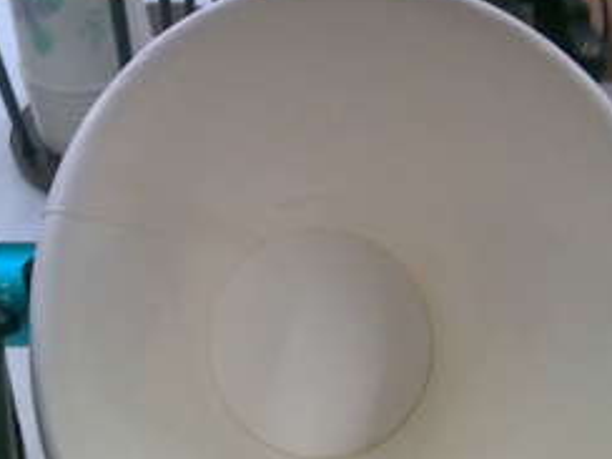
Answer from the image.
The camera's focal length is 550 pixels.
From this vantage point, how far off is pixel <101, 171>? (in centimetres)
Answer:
Close to 8.1 centimetres.
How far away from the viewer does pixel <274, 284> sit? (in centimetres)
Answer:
The camera is 11.4 centimetres from pixel <274, 284>.
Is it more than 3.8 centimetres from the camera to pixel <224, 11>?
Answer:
yes
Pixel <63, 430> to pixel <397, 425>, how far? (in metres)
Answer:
About 0.066 metres, straight-line.
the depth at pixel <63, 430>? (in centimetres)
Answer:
Maybe 6.8 centimetres.
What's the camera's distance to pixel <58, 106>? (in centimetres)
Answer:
Approximately 26.1 centimetres.
